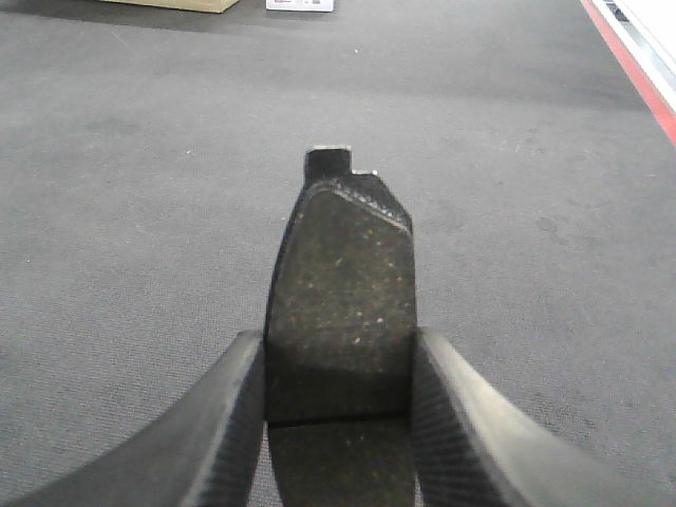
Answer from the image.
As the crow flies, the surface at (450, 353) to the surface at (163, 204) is 50.3cm.
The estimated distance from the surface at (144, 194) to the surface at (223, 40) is 49.0cm.
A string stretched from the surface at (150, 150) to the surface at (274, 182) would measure 16.9cm.
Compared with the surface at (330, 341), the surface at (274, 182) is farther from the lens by 48.4cm.
